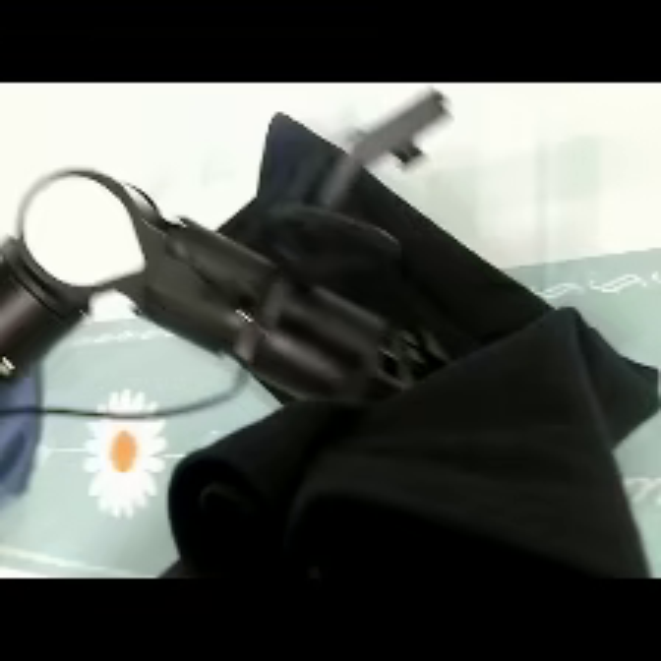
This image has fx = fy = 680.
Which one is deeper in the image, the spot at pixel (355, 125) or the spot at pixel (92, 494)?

spot at pixel (92, 494)

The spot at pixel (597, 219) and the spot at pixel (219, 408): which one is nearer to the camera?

spot at pixel (597, 219)

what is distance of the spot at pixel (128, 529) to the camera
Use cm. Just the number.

64.0

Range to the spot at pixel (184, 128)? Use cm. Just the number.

67.0

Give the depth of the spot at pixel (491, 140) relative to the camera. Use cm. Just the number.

46.8

